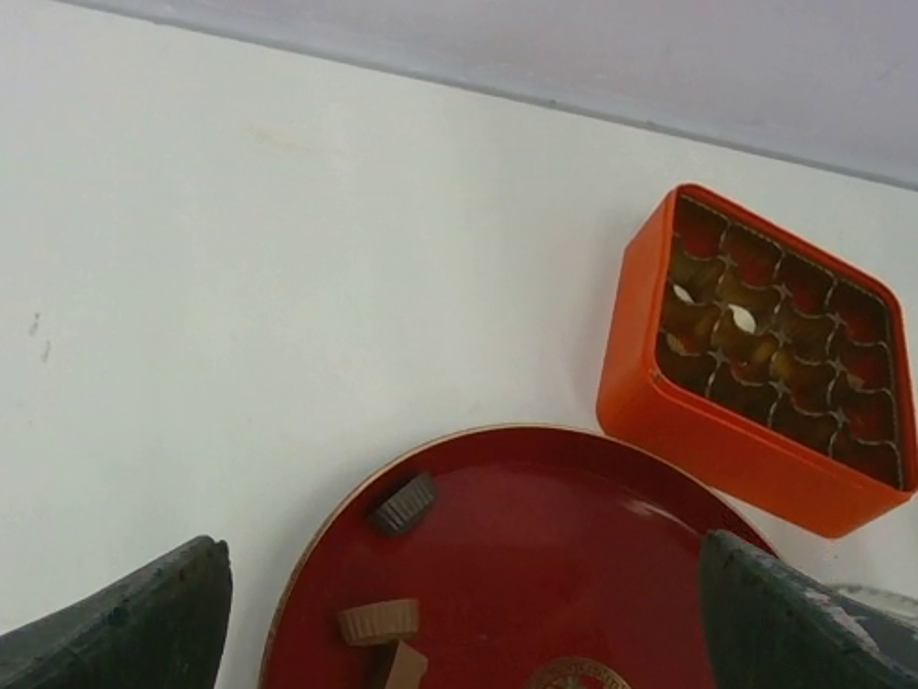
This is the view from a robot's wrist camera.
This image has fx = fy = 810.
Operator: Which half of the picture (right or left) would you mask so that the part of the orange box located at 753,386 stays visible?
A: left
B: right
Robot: A
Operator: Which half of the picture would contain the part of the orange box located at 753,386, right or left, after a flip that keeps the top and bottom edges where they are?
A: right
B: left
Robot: B
